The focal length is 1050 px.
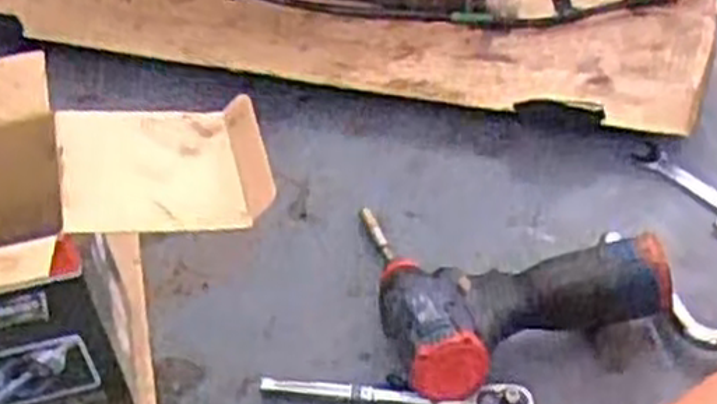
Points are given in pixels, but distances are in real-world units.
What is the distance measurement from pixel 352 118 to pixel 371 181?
7.1 cm

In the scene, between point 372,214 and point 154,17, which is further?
point 154,17

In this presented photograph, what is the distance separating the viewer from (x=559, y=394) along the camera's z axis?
77.0cm

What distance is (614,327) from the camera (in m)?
0.767

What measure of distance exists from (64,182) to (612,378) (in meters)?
0.415

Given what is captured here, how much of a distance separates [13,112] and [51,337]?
0.151m

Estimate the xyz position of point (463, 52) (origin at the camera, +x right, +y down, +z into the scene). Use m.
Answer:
(0.101, -0.145, 1.018)

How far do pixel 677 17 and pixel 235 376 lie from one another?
1.840 feet

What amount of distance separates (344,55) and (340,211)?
19.2 centimetres

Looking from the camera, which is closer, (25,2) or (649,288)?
(649,288)

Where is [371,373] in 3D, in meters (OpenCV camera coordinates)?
(0.009, 0.128, 0.783)

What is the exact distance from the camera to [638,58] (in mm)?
1003

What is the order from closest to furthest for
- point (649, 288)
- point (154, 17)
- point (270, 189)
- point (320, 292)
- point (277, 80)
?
point (270, 189) → point (649, 288) → point (320, 292) → point (277, 80) → point (154, 17)

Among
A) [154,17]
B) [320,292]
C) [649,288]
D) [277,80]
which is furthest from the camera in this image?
[154,17]

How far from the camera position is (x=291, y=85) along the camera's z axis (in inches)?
37.99

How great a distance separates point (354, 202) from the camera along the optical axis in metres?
0.909

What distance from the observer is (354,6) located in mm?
1073

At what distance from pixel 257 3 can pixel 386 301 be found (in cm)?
40.9

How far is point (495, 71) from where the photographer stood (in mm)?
990

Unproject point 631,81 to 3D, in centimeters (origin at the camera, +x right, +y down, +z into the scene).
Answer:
(24.6, -10.9, 95.4)

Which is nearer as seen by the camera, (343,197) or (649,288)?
(649,288)

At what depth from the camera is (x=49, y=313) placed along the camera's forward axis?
2.204ft

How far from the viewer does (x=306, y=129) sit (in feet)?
3.096
